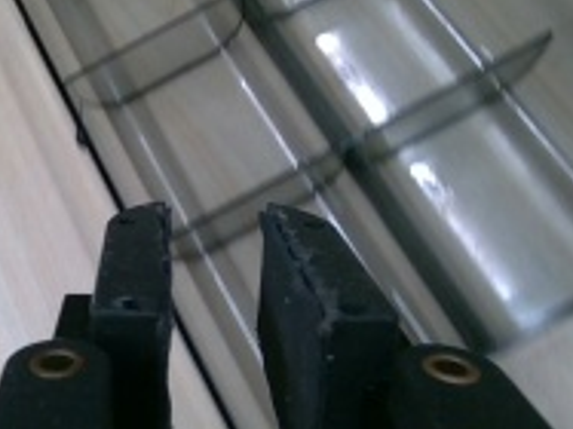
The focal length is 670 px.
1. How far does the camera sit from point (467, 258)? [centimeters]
20 centimeters
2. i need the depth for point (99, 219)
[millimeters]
202 millimeters
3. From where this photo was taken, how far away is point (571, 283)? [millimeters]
195 millimeters
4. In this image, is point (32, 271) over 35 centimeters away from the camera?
nope
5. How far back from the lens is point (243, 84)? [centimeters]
21 centimeters
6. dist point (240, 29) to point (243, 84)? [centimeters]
2 centimeters
